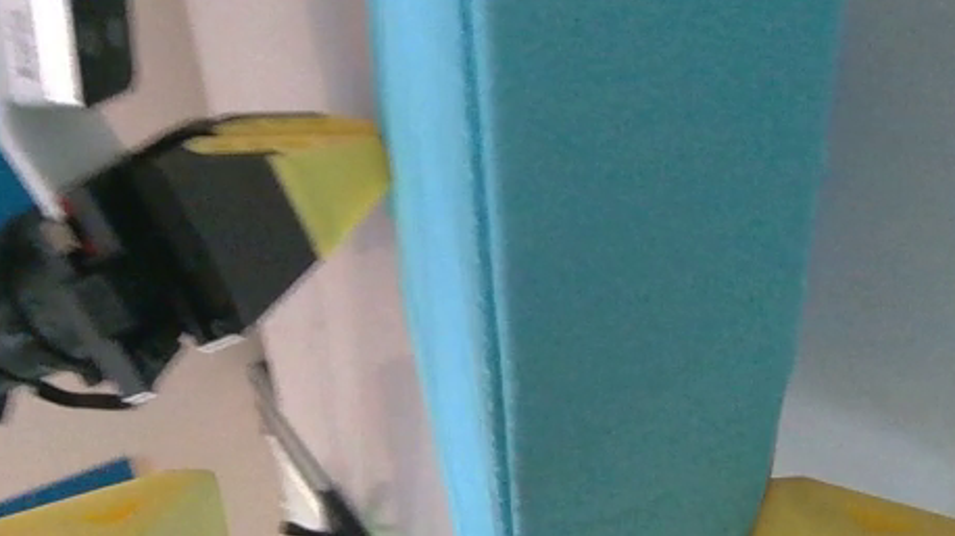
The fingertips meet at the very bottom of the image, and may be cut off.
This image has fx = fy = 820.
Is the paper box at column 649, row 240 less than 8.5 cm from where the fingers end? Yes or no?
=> Yes
